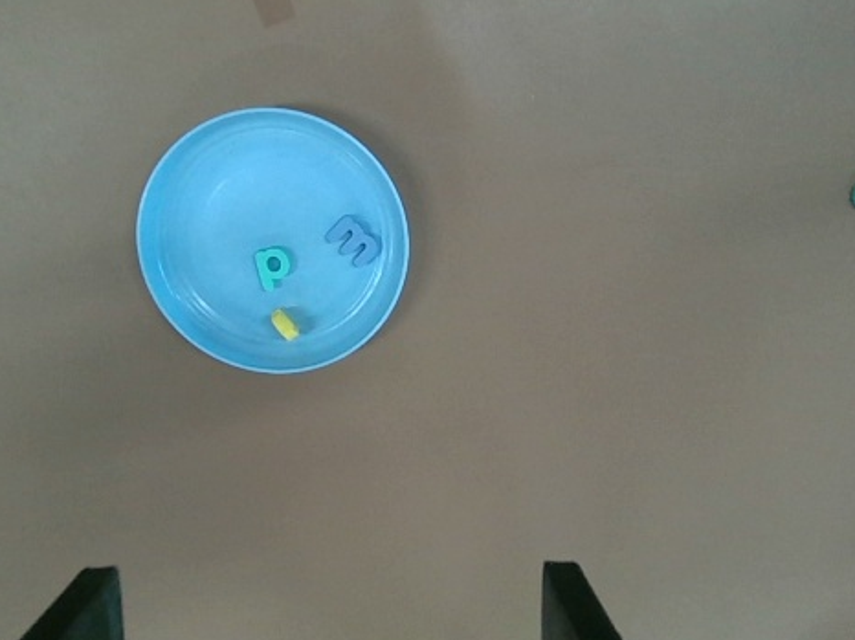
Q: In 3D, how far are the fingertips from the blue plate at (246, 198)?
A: 399 millimeters
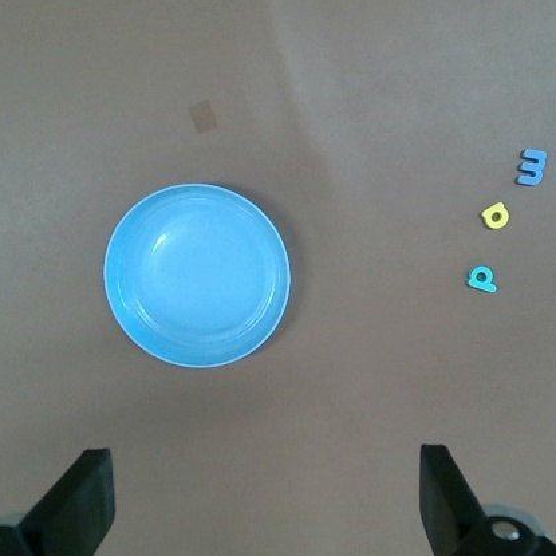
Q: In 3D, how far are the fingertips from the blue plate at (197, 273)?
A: 419 millimeters
